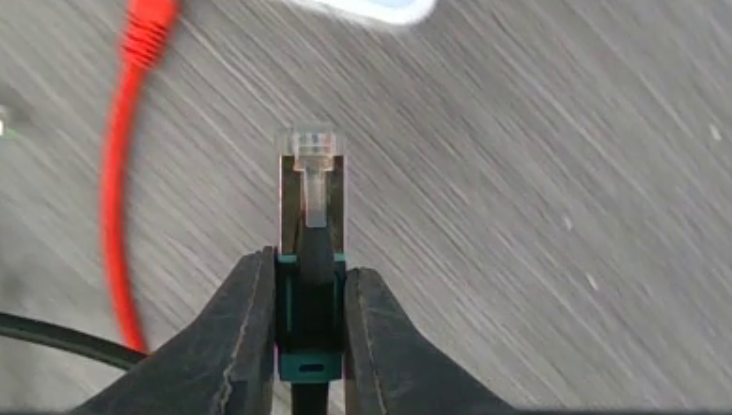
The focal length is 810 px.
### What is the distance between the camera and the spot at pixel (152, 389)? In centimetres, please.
Roughly 8.6 centimetres.

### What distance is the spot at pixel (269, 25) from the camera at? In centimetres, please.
Maybe 26.2 centimetres.

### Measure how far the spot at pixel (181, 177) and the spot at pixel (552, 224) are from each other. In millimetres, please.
124 millimetres

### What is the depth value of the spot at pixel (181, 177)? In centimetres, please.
Somewhere near 26.2 centimetres.

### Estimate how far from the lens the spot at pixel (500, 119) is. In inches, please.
The depth is 10.6 inches.

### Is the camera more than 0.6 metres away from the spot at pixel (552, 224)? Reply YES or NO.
NO

